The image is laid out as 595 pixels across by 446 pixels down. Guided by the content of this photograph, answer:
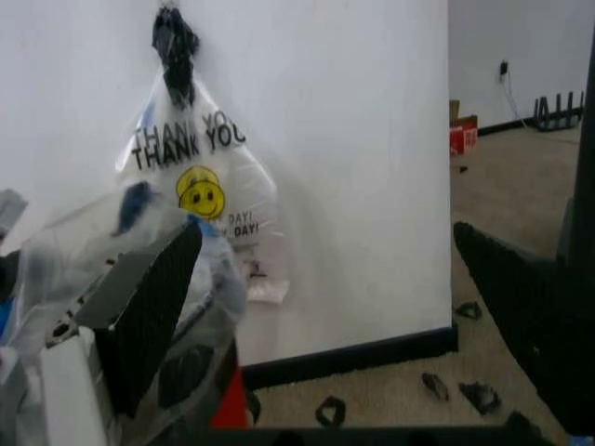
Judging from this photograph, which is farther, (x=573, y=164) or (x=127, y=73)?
(x=573, y=164)

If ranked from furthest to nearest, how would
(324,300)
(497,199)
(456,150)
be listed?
(456,150)
(497,199)
(324,300)

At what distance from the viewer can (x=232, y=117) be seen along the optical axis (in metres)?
0.59

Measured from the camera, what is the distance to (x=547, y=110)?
2.49m

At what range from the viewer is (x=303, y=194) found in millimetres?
625

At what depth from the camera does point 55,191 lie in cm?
62.0

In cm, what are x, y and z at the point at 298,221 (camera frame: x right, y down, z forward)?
(0.8, -0.6, 63.7)

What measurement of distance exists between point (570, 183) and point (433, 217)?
134.2cm

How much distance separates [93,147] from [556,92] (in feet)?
10.69

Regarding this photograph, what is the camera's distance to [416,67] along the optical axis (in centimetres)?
57.6

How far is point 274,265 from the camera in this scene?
1.915 ft

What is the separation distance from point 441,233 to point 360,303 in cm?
20.8

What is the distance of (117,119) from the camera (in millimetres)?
591

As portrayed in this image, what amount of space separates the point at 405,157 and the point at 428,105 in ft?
0.28

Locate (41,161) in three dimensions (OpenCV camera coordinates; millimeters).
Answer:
(-517, -98, 607)

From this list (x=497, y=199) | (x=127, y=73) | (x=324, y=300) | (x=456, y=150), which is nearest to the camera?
(x=127, y=73)

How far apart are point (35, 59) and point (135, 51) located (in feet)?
0.63

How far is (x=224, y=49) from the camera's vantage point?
1.857 ft

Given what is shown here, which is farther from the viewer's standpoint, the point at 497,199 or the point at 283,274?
the point at 497,199

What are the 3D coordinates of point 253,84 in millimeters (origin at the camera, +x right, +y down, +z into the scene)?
(-80, -204, 579)

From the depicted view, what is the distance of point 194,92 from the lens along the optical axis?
554mm

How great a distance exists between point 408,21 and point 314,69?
185 millimetres

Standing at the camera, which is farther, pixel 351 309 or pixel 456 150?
pixel 456 150
